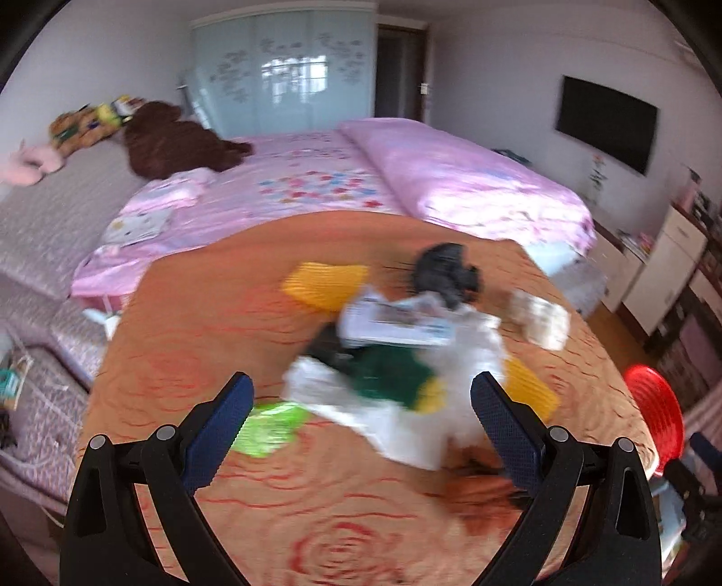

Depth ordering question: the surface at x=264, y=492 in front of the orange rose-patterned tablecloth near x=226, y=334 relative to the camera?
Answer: yes
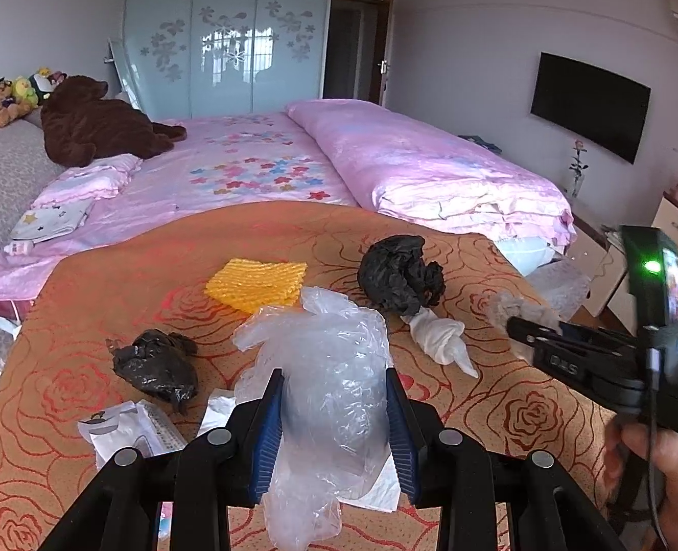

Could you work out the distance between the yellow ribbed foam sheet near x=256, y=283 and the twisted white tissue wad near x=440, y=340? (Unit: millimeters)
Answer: About 160 millimeters apart.
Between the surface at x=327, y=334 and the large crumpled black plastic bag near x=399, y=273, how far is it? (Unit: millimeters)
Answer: roughly 155 millimeters
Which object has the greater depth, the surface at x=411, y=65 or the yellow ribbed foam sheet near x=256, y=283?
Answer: Probably the surface at x=411, y=65.
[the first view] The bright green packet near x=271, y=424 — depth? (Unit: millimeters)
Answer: Roughly 167 millimeters from the viewpoint.
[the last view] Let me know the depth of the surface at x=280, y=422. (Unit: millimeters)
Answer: Looks like 100 millimeters.
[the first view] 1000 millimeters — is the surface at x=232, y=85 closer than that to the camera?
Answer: no
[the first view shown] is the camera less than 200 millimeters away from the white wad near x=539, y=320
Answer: no
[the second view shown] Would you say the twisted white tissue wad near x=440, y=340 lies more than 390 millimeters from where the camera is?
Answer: no
